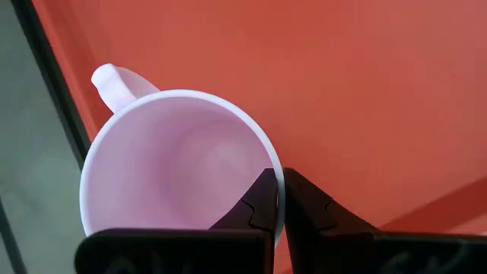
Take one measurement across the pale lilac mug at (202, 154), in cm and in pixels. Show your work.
True size ≈ 8.0 cm
Edges: (90, 149), (278, 158)
Size in pixels = sqrt((278 - 90)^2 + (158 - 149)^2) = 188 px
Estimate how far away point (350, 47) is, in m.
0.191
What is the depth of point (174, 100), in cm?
10.5
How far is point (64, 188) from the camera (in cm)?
23.1
